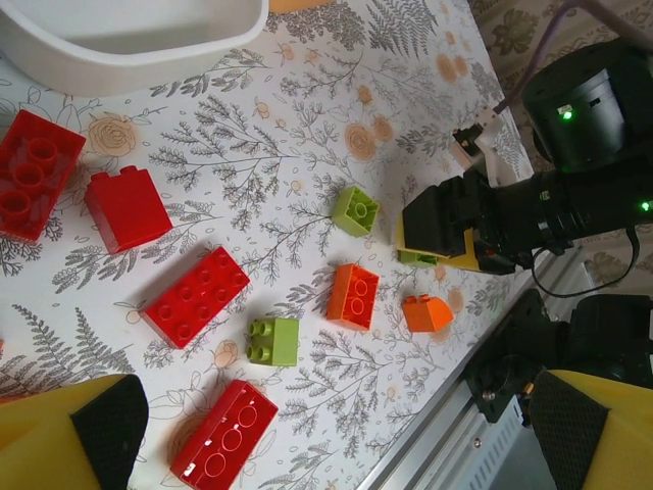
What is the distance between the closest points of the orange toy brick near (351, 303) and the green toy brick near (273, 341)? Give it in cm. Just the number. 5
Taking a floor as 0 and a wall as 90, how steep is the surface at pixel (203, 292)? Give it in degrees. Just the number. 0
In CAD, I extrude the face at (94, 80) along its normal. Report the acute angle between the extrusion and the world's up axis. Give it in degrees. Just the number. 79
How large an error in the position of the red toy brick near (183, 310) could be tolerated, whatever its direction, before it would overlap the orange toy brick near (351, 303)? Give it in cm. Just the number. 8
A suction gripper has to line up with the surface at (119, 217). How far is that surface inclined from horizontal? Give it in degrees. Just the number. 1
